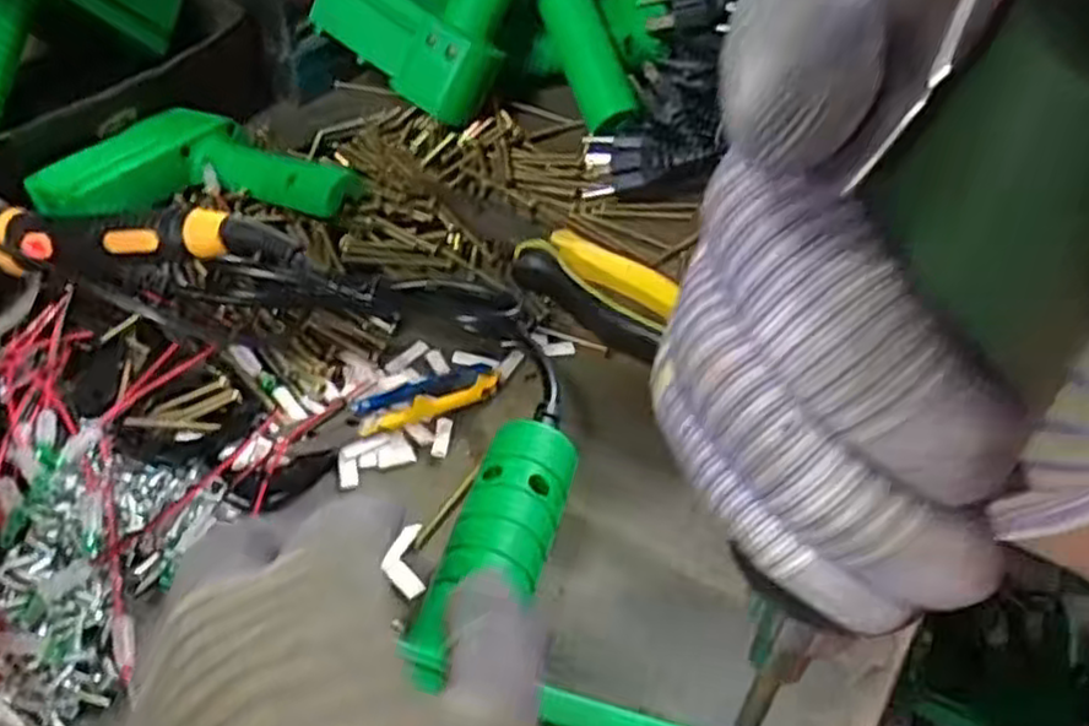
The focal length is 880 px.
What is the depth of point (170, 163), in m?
0.47
